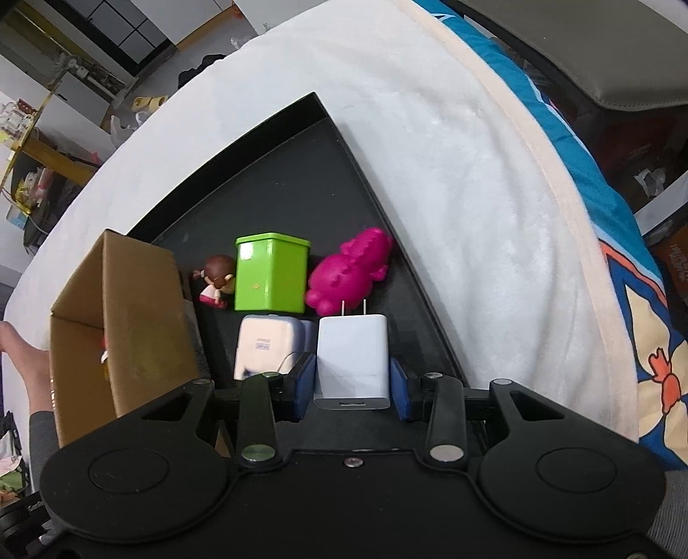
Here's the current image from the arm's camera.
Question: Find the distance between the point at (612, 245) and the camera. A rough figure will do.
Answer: around 15 cm

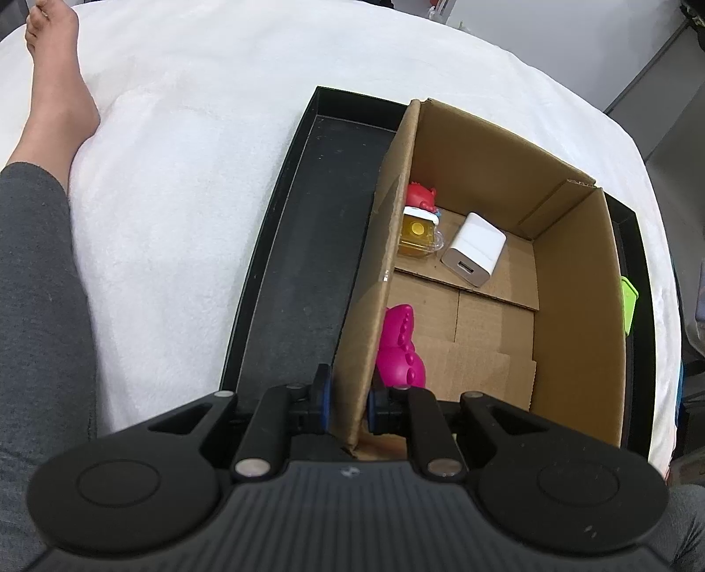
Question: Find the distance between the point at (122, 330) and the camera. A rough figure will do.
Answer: around 20 cm

